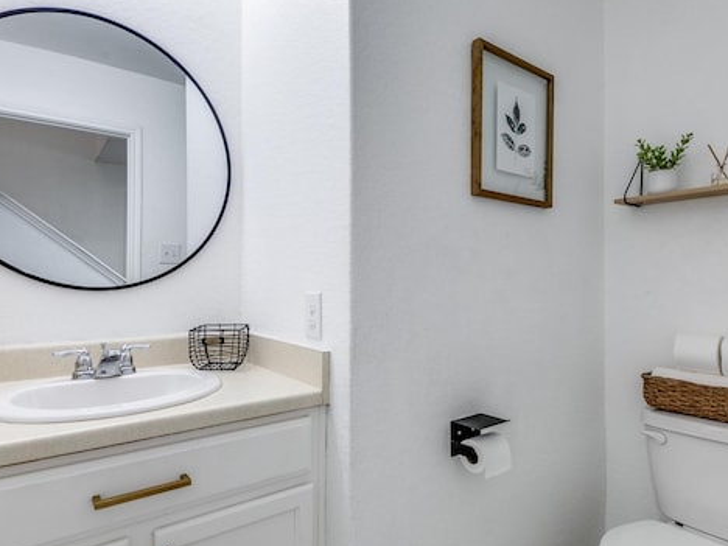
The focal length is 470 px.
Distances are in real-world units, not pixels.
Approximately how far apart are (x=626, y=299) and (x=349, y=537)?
4.52ft

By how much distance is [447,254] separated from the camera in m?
1.35

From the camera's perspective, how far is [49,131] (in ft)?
4.34

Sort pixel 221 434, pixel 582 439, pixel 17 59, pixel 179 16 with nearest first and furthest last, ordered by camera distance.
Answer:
pixel 221 434
pixel 17 59
pixel 179 16
pixel 582 439

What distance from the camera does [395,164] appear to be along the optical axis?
123 centimetres

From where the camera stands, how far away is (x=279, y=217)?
1.43 metres

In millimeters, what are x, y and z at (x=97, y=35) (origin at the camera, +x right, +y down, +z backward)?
(-800, -712, -1386)

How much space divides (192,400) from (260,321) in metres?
0.47

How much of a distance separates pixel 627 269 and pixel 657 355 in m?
0.33

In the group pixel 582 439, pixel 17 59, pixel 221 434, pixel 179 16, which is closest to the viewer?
pixel 221 434

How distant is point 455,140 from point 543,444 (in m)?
1.06

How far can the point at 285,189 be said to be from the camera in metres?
1.40

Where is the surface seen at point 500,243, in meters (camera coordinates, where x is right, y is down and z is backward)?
(0.43, -0.09, -1.50)

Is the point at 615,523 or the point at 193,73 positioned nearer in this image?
the point at 193,73

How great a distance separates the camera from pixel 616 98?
6.19ft

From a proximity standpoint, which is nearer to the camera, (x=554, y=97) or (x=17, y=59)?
(x=17, y=59)

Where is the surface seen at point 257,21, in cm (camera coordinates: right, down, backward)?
(-35, -83, -155)

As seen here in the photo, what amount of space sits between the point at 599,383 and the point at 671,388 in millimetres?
357

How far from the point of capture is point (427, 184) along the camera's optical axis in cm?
130

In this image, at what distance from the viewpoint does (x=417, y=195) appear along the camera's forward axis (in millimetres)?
1280

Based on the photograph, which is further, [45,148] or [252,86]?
[252,86]

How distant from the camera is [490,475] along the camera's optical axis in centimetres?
127

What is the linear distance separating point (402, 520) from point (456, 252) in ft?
2.42
